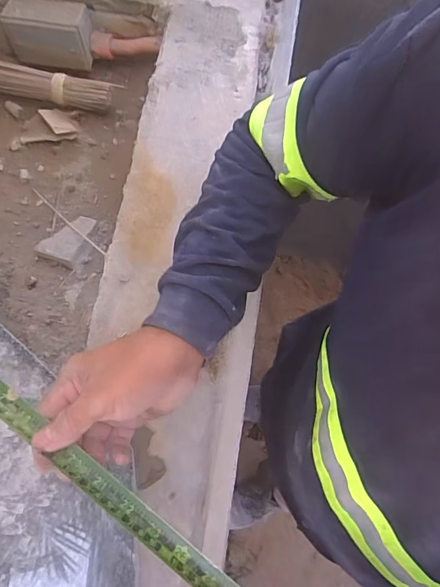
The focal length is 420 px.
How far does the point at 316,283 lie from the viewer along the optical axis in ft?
5.16

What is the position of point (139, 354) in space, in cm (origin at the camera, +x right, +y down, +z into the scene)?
(-5.7, 4.3, 29.2)

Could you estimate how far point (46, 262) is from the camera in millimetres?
554

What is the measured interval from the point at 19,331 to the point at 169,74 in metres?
0.39

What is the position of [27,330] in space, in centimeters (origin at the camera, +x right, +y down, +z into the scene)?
(-23.4, 4.5, 50.4)

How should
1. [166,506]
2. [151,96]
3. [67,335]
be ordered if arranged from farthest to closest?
1. [151,96]
2. [67,335]
3. [166,506]

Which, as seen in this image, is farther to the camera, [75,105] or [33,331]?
[75,105]

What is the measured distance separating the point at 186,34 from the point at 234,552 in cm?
138.8

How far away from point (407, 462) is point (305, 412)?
0.14 m

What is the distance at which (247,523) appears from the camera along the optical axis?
1.25 meters

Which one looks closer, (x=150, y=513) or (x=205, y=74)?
(x=150, y=513)

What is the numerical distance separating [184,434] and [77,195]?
379 millimetres

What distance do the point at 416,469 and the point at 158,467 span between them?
256 millimetres

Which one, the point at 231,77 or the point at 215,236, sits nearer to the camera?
the point at 215,236

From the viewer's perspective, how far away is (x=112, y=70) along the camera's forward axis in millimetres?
698

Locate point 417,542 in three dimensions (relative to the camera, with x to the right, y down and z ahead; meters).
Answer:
(0.131, 0.165, 0.272)

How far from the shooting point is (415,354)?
0.24 m

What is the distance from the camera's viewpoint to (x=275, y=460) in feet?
1.52

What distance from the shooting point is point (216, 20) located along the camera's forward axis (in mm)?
608

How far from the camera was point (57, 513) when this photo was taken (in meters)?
0.37

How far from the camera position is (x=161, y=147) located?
0.54m

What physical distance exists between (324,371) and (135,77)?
0.59 meters

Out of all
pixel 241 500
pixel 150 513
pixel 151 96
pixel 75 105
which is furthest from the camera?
pixel 241 500
